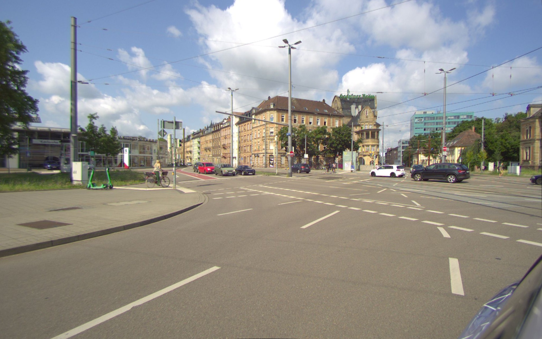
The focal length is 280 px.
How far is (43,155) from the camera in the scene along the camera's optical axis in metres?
59.8

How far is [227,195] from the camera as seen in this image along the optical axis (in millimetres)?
14043

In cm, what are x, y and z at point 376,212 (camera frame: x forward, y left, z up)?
(864, -336, -136)

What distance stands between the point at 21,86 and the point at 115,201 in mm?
27328

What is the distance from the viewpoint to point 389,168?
32733 millimetres

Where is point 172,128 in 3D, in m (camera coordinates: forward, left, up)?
(18.18, 6.19, 2.34)

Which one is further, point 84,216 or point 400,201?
point 400,201

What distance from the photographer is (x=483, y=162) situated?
2789 inches

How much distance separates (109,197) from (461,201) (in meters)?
15.0

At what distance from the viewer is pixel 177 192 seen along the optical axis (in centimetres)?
1553

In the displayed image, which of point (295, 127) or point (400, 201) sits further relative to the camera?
point (295, 127)

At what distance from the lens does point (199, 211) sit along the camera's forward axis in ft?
30.5

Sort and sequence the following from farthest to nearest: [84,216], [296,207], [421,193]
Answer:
[421,193], [296,207], [84,216]

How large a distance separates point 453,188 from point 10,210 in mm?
22030

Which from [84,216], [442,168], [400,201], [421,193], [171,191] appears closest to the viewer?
[84,216]

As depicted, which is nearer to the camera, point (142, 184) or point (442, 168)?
point (142, 184)

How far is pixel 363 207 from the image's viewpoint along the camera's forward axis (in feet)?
31.9

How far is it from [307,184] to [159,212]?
13.5 meters

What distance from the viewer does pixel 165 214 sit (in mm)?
8457

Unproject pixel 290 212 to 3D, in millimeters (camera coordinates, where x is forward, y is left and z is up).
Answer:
(8679, -728, -1386)

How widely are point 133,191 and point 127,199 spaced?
9.55ft

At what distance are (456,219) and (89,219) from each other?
32.3 ft

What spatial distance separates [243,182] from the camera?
22.7 meters
